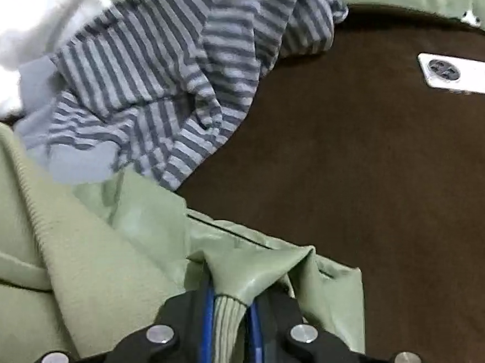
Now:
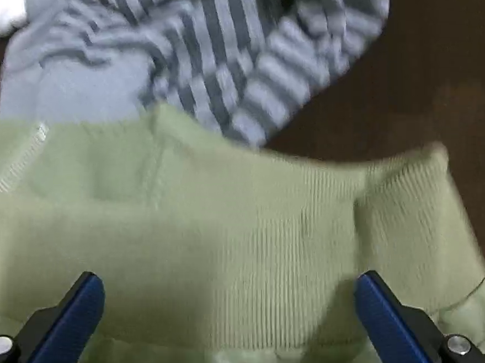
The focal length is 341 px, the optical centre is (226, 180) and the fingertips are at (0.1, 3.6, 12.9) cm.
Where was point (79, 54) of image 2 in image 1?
[72, 140]
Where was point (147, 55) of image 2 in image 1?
[113, 142]
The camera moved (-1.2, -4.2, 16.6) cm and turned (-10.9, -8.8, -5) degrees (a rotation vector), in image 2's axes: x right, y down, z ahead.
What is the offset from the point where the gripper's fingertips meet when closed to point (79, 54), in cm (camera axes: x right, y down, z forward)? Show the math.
In image 1: (72, 140)
Lens distortion: large, but it mostly cancels out here
Corrected for the turn = (72, 140) rotated by (10.9, 8.8, 5) degrees = (133, 65)
Disparity in x = 133 - 79 = 54 px
Pixels from centre = 133 - 226 = -93 px
Depth = (focal length * move right - pixels from centre * move ahead) / disparity = (341 * (-1.2) - (-93) * 16.6) / 54 = (-409.2 - (-1543.8)) / 54 = 1134.6 / 54 = 21.0 cm
Right of the camera: about -10.2 cm
Down from the camera: about -8.8 cm
From the fingertips = (right, down, depth) - fingertips = (-10.2, -8.8, 21.0) - (0.1, 3.6, 12.9) = (-10.3, -12.4, 8.1) cm
Between the fingers? no
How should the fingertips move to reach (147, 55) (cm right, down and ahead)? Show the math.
In image 1: (113, 142)
Lens distortion: too large to triangulate
Depth: about 20.1 cm
Right of the camera: about -5.0 cm
Down from the camera: about -7.9 cm
From the fingertips = (right, down, depth) - fingertips = (-5.0, -7.9, 20.1) - (0.1, 3.6, 12.9) = (-5.1, -11.5, 7.2) cm
Between the fingers? no
